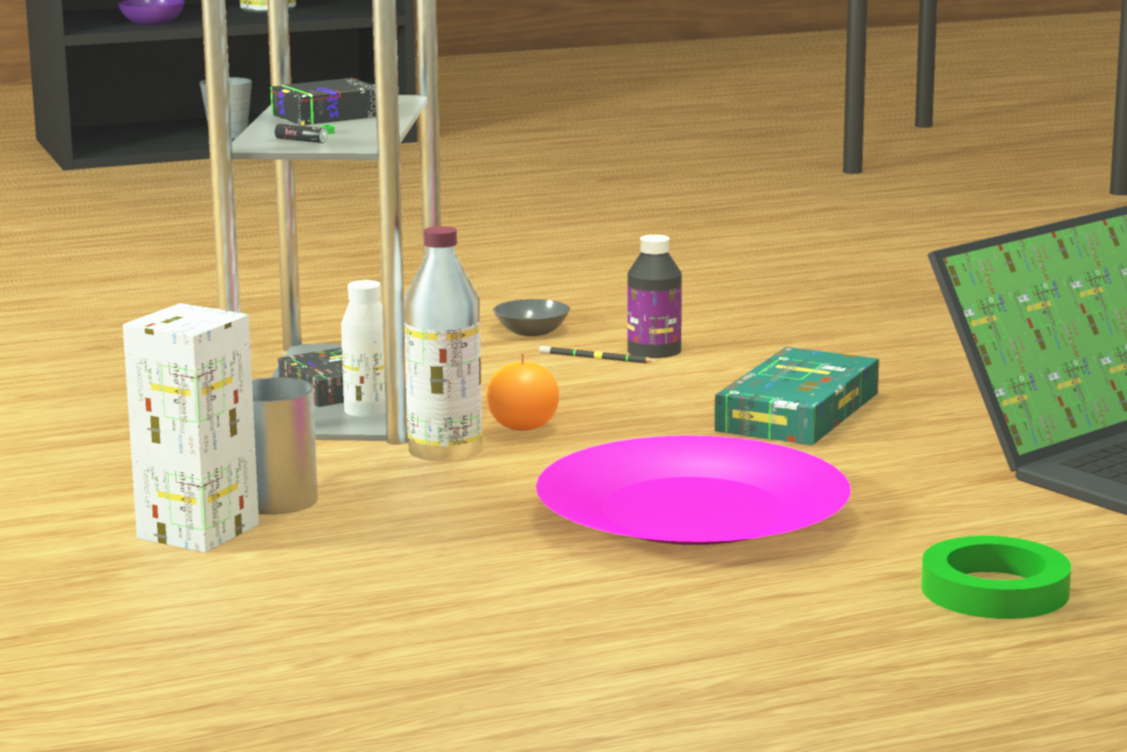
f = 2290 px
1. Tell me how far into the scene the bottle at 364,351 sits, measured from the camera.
About 2.17 m
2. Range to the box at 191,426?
About 1.84 m
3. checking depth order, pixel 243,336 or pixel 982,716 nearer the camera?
Pixel 982,716
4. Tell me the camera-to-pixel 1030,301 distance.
About 2.10 m
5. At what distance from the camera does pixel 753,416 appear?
About 2.14 m
